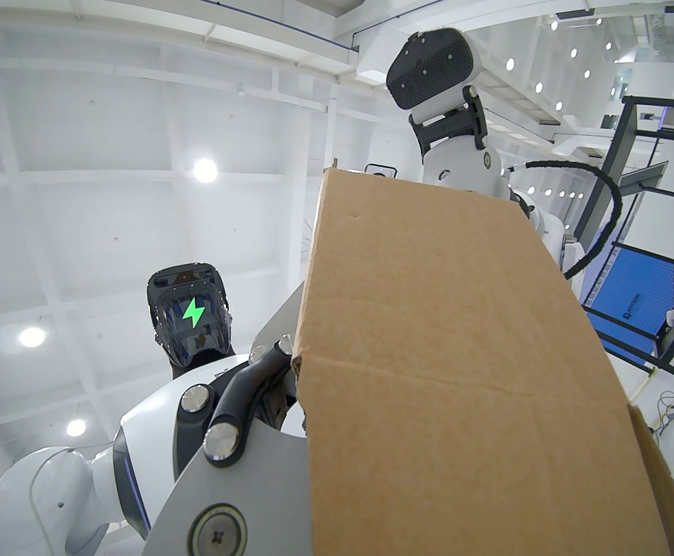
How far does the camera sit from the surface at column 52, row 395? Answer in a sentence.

From the look of it, the surface at column 52, row 395 is 3.19 m from the camera.

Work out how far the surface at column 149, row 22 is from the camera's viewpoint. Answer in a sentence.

The image puts the surface at column 149, row 22 at a depth of 2.53 m.

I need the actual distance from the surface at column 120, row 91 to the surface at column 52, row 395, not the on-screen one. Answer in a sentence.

The Euclidean distance from the surface at column 120, row 91 to the surface at column 52, row 395 measures 3.82 m.

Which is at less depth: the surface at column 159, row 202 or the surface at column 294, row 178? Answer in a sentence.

Depth-wise, of the surface at column 159, row 202 and the surface at column 294, row 178, the nearer is the surface at column 159, row 202.

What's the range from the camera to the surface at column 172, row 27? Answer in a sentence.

The distance from the camera to the surface at column 172, row 27 is 2.64 m.

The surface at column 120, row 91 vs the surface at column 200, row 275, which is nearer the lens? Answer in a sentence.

Depth-wise, of the surface at column 120, row 91 and the surface at column 200, row 275, the nearer is the surface at column 200, row 275.

